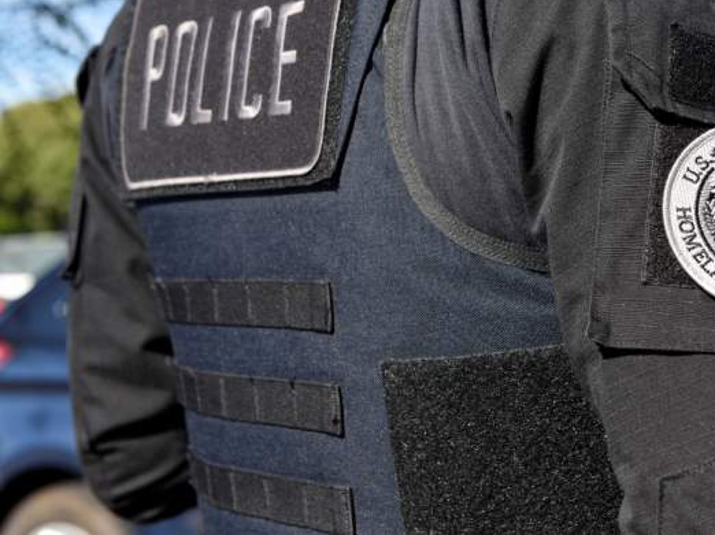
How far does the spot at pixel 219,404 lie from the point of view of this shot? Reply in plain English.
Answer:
The depth of the spot at pixel 219,404 is 42.3 inches.
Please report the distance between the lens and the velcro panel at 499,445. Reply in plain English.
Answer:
Along the camera's viewing axis, the velcro panel at 499,445 is 36.7 inches out.
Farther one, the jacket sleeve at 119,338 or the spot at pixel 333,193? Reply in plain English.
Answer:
Of the jacket sleeve at 119,338 and the spot at pixel 333,193, the one sitting further away is the jacket sleeve at 119,338.
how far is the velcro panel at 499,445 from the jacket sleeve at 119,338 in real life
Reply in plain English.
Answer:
The straight-line distance between the jacket sleeve at 119,338 and the velcro panel at 499,445 is 14.8 inches.
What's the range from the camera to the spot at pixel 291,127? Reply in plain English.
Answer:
The estimated depth of the spot at pixel 291,127 from the camera is 39.4 inches.
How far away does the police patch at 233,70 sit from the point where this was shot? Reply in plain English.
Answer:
In this image, the depth of the police patch at 233,70 is roughly 40.9 inches.
